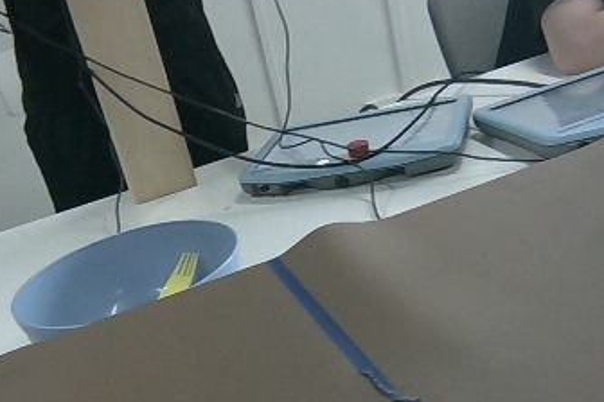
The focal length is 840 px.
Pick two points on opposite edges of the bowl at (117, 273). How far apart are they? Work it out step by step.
Physical size ≈ 19.8 cm
Edge pixels: (11, 311), (234, 232)
Size in the image = √((234 − 11)² + (311 − 232)²) = 237 px
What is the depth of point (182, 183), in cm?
119.7
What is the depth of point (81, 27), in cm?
109.7
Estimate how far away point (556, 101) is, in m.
1.07
